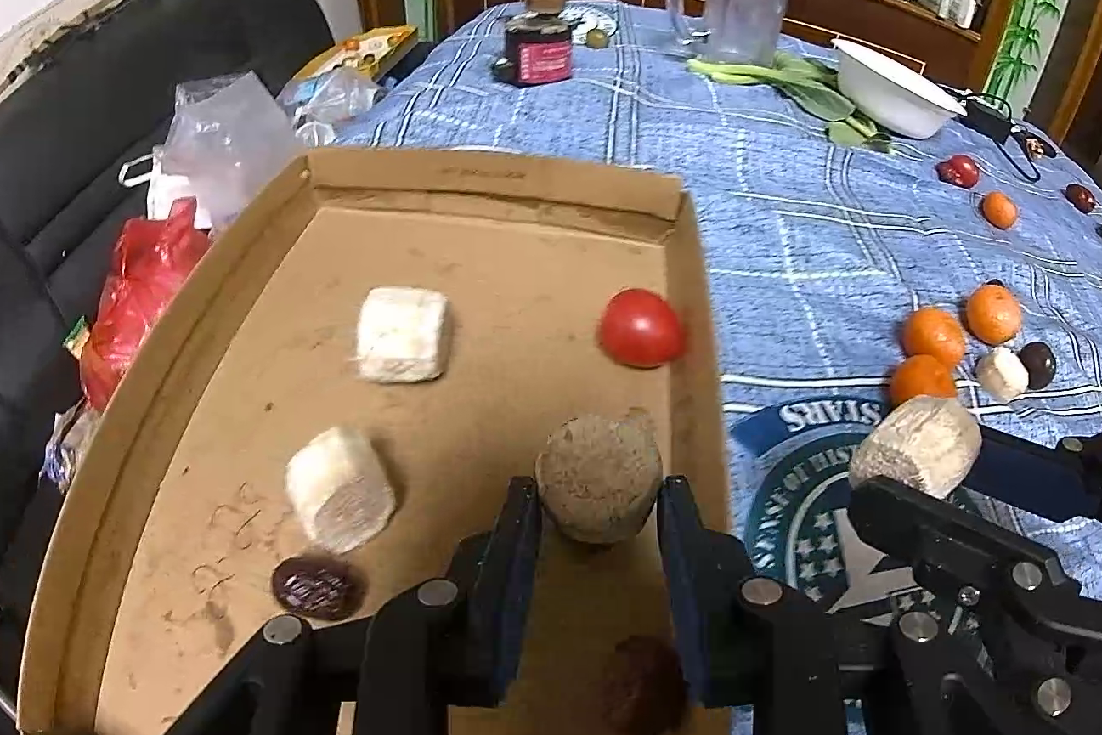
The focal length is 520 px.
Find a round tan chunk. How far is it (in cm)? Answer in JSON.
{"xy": [598, 476], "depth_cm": 11.2}
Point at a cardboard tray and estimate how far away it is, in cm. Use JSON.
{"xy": [178, 429], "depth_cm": 15.5}
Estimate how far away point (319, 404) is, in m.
0.177
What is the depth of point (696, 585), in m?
0.082
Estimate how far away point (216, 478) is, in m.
0.149
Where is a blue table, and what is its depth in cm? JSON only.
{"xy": [815, 259], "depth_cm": 25.7}
